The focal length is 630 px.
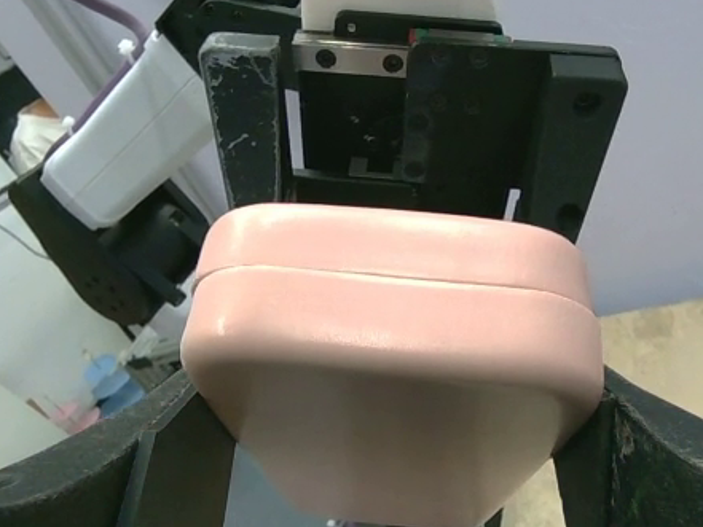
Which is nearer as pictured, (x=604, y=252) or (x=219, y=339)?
(x=219, y=339)

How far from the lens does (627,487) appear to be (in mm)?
86

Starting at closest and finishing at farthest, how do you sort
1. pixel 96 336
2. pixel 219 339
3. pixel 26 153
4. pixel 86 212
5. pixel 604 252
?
pixel 219 339 < pixel 86 212 < pixel 604 252 < pixel 26 153 < pixel 96 336

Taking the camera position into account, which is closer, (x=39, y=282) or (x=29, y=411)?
(x=29, y=411)

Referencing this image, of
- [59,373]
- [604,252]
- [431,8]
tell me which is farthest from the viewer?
[59,373]

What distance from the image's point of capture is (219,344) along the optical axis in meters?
0.095

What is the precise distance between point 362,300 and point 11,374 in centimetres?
280.8

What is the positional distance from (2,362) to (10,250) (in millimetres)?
458

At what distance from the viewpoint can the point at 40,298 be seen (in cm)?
270.9

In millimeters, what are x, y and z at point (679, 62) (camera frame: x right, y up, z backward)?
(299, 183, -548)

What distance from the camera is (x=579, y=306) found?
0.096 metres

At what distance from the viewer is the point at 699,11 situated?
0.519 m

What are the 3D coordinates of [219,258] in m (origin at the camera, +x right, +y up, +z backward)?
(-0.021, 0.001, -0.102)

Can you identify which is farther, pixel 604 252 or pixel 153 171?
pixel 604 252

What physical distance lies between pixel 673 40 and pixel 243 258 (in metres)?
0.570

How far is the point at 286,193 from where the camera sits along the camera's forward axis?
7.64 inches

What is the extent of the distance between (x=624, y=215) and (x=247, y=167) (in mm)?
572

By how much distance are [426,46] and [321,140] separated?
5.3cm

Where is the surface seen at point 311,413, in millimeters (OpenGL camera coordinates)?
(-7, -26, -110)

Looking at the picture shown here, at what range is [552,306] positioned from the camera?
9.3 centimetres

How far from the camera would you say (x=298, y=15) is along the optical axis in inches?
9.96

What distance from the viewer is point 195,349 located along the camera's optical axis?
0.097m

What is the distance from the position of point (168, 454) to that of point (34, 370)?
284.0 cm
